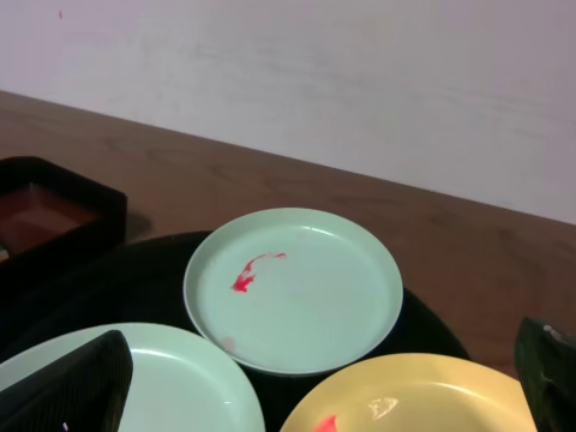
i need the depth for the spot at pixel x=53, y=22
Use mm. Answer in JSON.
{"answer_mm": 698}

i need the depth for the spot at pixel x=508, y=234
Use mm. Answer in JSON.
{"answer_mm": 499}

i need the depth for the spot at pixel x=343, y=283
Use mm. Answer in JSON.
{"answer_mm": 354}

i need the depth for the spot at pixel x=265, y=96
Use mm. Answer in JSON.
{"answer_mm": 615}

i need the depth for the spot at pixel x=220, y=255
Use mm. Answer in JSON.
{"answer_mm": 366}

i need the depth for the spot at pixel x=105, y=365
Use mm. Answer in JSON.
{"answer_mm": 89}

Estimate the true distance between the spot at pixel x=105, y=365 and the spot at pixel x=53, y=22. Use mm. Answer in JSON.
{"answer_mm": 803}

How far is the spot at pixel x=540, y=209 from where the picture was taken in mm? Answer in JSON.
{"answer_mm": 553}

